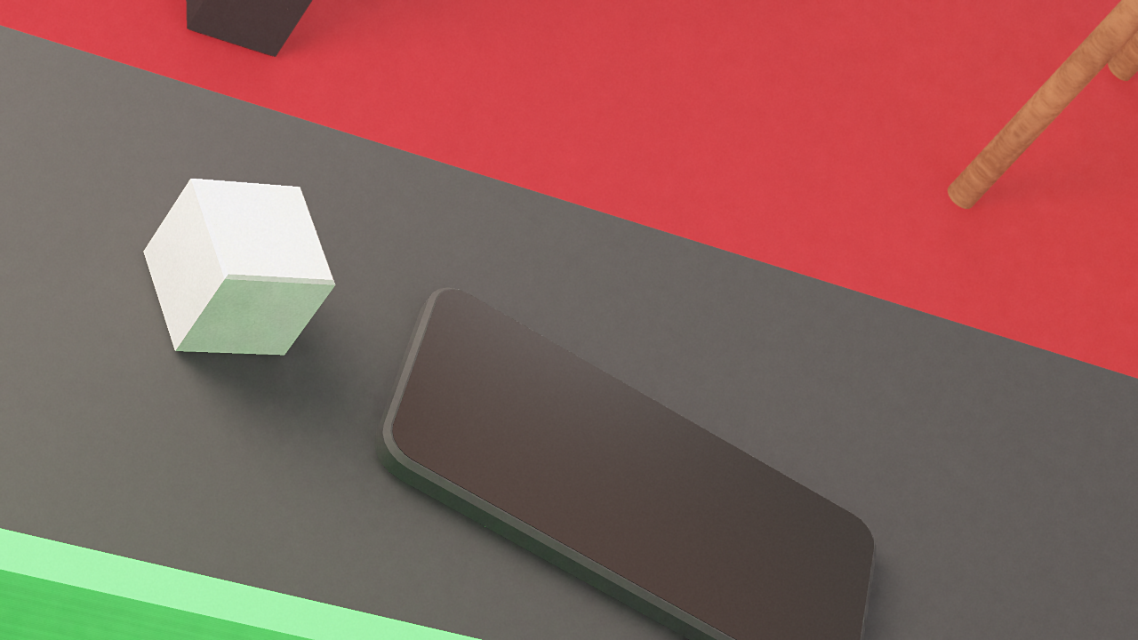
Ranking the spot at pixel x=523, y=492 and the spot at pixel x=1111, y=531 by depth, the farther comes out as the spot at pixel x=1111, y=531.
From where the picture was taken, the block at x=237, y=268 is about 69.8 centimeters away.
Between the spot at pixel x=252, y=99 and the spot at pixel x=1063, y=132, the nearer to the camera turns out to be the spot at pixel x=252, y=99.
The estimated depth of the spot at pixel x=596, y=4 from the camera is 238.9 centimeters.
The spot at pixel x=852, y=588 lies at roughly 78.1 centimeters from the camera.
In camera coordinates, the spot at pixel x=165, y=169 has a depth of 75.6 centimeters.
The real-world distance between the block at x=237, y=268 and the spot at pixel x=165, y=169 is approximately 6.9 centimeters.
